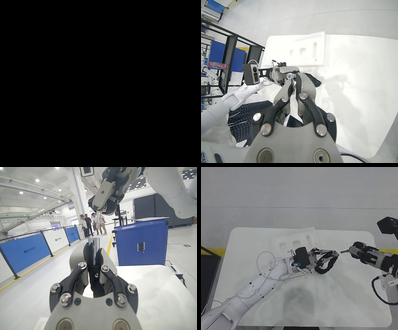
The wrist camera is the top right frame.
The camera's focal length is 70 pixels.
**Question:** what depth is the surface at column 344, row 93 at
Tell me briefly.
**Answer:** 390 mm.

**Question:** How far from the surface at column 238, row 56 is the surface at column 350, row 113? Tell me briefly.
**Answer:** Looks like 2187 mm.

**Question:** What's the distance from my viewpoint to the surface at column 350, row 113? Answer in a sentence.
**Answer:** It's roughly 366 mm from the lens.

**Question:** Along the viewing direction, how far away is the surface at column 291, row 22? Answer in a sentence.
**Answer:** It's 1430 mm away.

**Question:** what's the real distance the surface at column 284, row 114 to the surface at column 344, row 93
Answer in a sentence.
**Answer:** It comes to 413 mm.

**Question:** I'd like to know which is nearer the camera: the surface at column 284, row 114 or the surface at column 344, row 61. Tell me briefly.
**Answer:** The surface at column 284, row 114, I think.

**Question:** Of the surface at column 238, row 56 and the surface at column 236, row 16, which lies nearer to the camera? Answer in a sentence.
**Answer:** That would be the surface at column 238, row 56.

